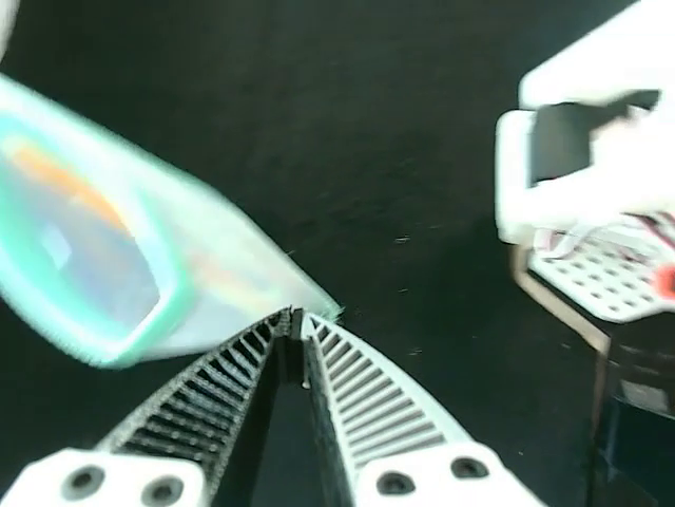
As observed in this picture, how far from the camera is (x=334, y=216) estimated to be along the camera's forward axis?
36.2cm

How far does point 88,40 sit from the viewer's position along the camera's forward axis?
1.488ft

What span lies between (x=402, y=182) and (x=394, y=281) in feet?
0.239

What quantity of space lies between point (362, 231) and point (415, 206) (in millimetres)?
42

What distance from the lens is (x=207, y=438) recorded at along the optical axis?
8.8 centimetres

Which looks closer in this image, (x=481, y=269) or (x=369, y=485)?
(x=369, y=485)

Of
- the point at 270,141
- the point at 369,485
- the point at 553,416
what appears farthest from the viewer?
the point at 270,141

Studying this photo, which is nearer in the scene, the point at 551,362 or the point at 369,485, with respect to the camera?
the point at 369,485

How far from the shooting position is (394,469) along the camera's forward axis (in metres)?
0.075

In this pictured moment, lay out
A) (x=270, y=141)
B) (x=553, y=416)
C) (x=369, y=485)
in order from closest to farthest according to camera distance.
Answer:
1. (x=369, y=485)
2. (x=553, y=416)
3. (x=270, y=141)

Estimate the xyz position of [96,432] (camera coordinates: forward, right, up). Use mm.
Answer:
(389, -195, -146)

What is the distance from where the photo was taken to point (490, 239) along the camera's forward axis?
1.046ft

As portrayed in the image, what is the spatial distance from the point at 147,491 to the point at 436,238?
282 mm

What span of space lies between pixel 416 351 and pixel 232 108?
0.862 feet

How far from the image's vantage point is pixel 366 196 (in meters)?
0.356

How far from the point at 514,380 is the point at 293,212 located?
19.8 centimetres

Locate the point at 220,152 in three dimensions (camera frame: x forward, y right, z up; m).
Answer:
(0.414, -0.101, 0.087)

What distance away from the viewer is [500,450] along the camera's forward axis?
28.9 centimetres

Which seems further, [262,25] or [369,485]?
[262,25]

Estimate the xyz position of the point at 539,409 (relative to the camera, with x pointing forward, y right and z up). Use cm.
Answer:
(28.7, 12.1, -9.4)

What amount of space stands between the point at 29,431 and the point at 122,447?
1.369 feet

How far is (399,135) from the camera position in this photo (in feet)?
1.165

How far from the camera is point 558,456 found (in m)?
0.279
